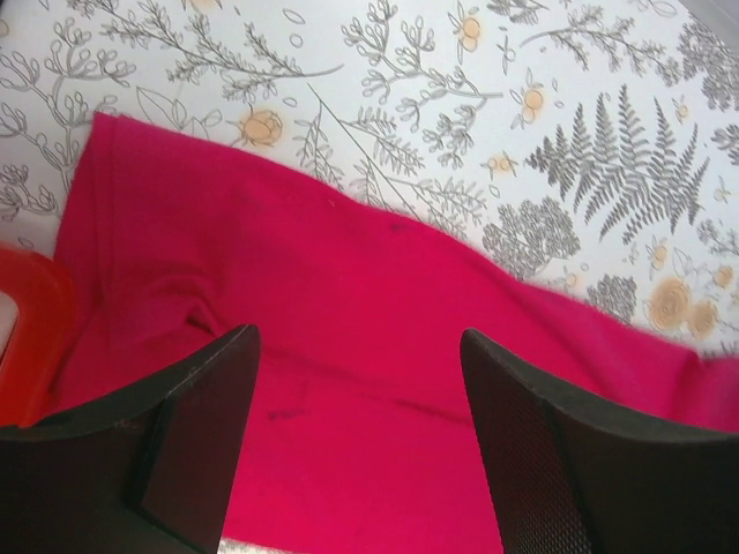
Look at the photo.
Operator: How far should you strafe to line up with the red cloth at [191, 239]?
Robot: 8.6 cm to the left
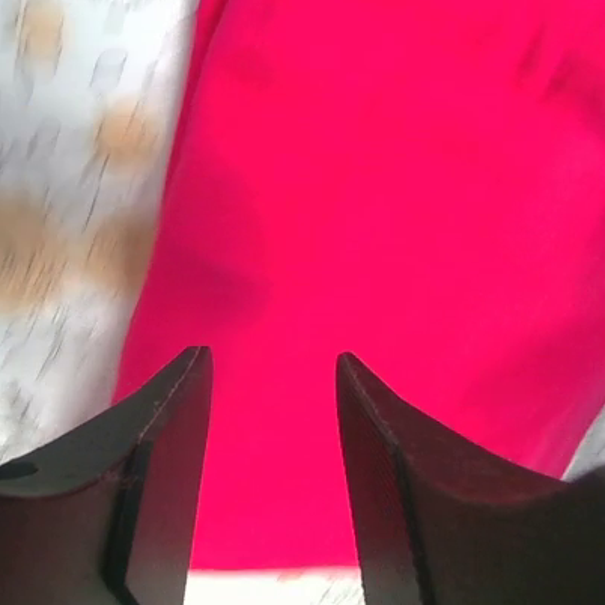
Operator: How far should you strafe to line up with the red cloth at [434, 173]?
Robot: 5.7 cm to the right
